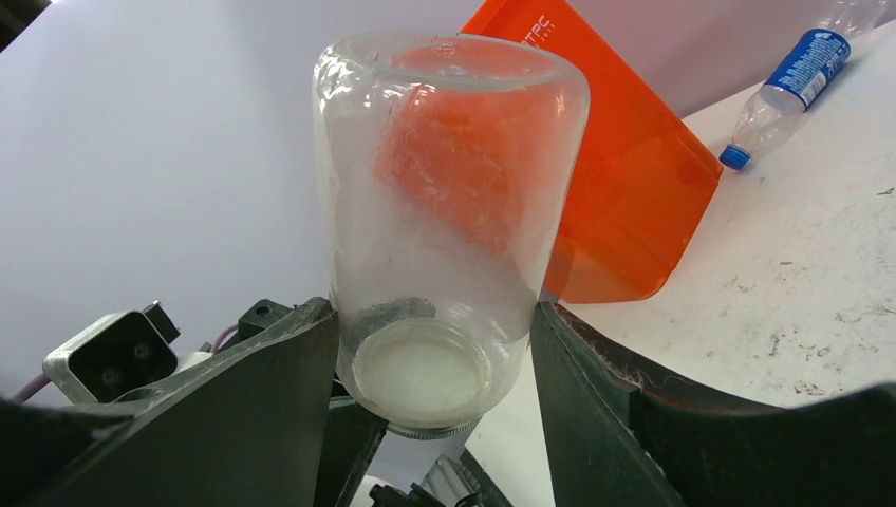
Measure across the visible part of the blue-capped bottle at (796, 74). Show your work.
Physical size ≈ 5.5 cm
Endpoints: (781, 62), (819, 92)
Apparent size = √((819 − 781)² + (92 − 62)²) = 48 px
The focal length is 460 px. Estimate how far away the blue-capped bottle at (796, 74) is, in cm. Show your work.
Depth = focal length × physical size ÷ apparent size = 460 × 5.5 ÷ 48 = 52.7 cm
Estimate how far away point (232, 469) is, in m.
0.07
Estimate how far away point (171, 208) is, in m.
0.70
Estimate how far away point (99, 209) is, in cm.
67.7
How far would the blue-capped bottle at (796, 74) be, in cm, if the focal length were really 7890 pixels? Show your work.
Depth = focal length × physical size ÷ apparent size = 7890 × 5.5 ÷ 48 = 904.1 cm
